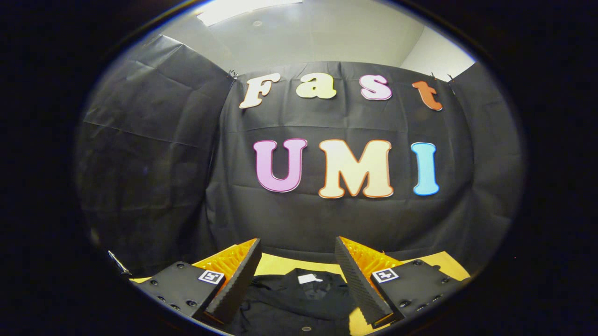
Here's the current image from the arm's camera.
(1) Which one is deeper in the image, the surface at x=251, y=112 or the surface at x=277, y=279? Reply in plain English.
Solution: The farther one is the surface at x=251, y=112.
(2) What is the depth value of the surface at x=288, y=90? Roughly is fine. Reply in plain English.
Solution: About 79 centimetres.
(3) Need depth of the surface at x=362, y=197 from the camera. Roughly is fine. Reply in plain English.
Solution: Depth: 65 centimetres.
(4) What's the spatial distance between the surface at x=251, y=112 and the surface at x=277, y=279? Roughly is fine. Reply in plain English.
Solution: Somewhere around 99 centimetres.
(5) What's the z-distance of the surface at x=236, y=194 from the camera? Roughly is fine. Reply in plain English.
Solution: That's 82 centimetres.
